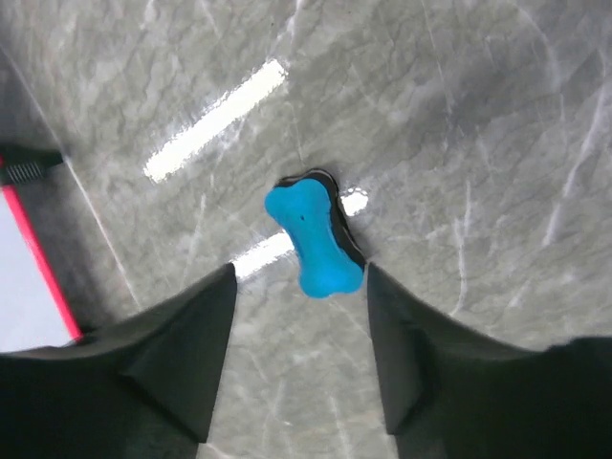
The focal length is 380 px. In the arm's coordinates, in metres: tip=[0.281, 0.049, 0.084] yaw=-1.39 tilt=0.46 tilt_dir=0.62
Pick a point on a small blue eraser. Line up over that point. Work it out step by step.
Small blue eraser: pixel (302, 203)
Going straight down, the gripper lands at: (326, 216)
Offset right in the image: about -0.012 m
Offset up in the image: about 0.007 m
Image right, in the arm's axes = (cos(yaw), sin(yaw)) = (cos(-1.39), sin(-1.39)) = (0.180, -0.984)
Image up, in the arm's axes = (-sin(yaw), cos(yaw)) = (0.984, 0.180)
Move = offset right * image right + offset up * image up = -0.012 * (0.180, -0.984) + 0.007 * (0.984, 0.180) = (0.005, 0.013) m
Target = tip + move = (0.281, 0.049) + (0.005, 0.013) = (0.286, 0.062) m
Distance to move = sqrt(0.005^2 + 0.013^2) = 0.014 m
Lined up already (within 0.02 m)? 0.014 < 0.02, so yes
